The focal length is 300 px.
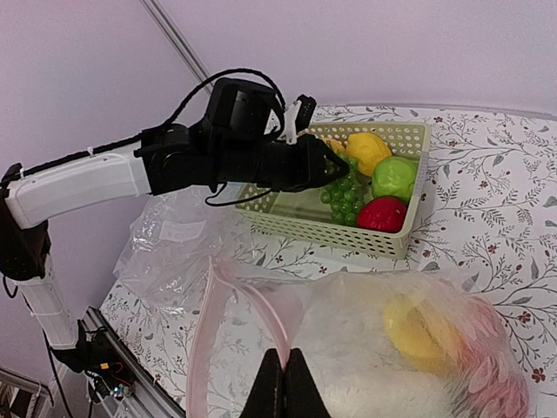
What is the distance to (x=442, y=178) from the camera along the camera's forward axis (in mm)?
434

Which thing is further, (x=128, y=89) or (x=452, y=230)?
(x=128, y=89)

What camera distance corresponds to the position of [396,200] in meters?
0.377

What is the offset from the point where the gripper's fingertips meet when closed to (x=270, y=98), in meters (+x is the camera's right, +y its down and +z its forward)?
(-0.012, -0.171, 0.215)

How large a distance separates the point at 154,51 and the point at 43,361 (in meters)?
0.903

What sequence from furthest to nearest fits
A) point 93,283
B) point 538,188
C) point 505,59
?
1. point 93,283
2. point 505,59
3. point 538,188

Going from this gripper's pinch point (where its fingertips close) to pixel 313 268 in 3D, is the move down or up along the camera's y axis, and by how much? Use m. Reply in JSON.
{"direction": "down", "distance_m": 0.042}

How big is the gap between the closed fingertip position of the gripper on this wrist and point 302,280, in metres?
0.355

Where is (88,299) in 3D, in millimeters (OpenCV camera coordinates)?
(-512, 244, 653)

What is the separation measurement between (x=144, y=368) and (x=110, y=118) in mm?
589

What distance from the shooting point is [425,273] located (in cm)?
35.0

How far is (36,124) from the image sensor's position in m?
0.496

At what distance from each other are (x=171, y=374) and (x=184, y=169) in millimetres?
367

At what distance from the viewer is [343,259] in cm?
43.5

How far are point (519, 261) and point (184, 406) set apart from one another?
54.0 cm

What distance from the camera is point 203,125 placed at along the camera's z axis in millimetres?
325

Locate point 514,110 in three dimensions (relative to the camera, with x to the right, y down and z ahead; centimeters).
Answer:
(46.6, -19.3, 43.9)

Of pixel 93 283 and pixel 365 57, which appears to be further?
pixel 93 283

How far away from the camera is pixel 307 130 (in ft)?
1.800

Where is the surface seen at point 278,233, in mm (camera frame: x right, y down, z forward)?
(-2, 45, 505)

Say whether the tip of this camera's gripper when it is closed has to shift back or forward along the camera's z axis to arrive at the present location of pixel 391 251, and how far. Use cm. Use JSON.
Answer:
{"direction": "forward", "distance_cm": 28.2}

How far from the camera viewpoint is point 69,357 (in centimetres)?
39.4

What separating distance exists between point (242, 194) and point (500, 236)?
1.361ft

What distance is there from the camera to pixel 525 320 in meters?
0.256

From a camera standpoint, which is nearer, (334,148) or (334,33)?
(334,148)

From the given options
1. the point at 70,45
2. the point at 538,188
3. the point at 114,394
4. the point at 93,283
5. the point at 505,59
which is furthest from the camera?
the point at 93,283

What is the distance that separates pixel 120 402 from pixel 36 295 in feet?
0.925
